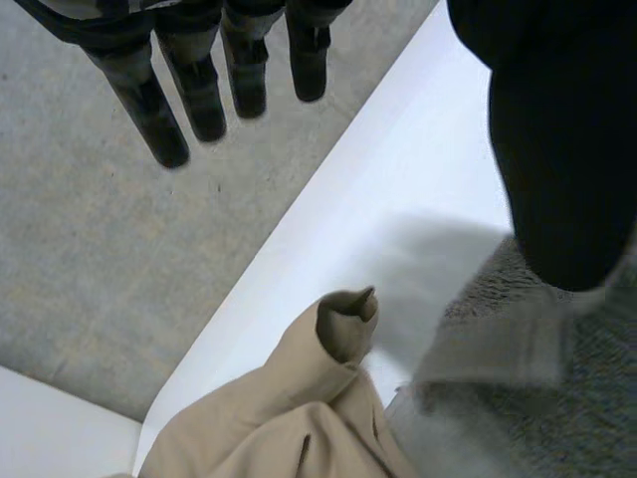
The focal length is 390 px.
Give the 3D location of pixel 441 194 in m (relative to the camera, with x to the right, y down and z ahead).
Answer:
(0.082, -0.032, 0.264)

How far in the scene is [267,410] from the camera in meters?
0.195

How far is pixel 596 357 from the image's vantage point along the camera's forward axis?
131 millimetres

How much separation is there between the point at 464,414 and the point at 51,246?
54.6cm

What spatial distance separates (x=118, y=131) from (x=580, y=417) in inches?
21.71

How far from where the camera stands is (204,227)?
1.846ft

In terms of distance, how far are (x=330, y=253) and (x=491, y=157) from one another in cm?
16.3

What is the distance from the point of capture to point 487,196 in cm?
22.4

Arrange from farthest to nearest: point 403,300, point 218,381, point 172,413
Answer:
point 172,413 → point 218,381 → point 403,300

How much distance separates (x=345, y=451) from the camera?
0.165 metres

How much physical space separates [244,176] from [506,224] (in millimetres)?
425

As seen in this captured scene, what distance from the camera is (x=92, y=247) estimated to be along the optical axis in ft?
1.721

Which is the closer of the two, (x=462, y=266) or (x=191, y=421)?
(x=462, y=266)

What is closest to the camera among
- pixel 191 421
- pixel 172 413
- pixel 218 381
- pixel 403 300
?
pixel 403 300

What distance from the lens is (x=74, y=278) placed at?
0.526m

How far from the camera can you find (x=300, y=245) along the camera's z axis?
0.443 m

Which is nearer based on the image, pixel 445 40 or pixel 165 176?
pixel 445 40

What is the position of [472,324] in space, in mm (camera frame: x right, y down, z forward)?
(71, 38, 181)

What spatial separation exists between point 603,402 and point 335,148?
491 mm

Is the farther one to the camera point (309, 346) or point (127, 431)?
point (127, 431)

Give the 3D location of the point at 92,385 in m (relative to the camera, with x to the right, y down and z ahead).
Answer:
(-0.330, 0.209, 0.563)

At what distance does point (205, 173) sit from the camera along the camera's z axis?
0.547 meters

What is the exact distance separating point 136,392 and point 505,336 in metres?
0.580
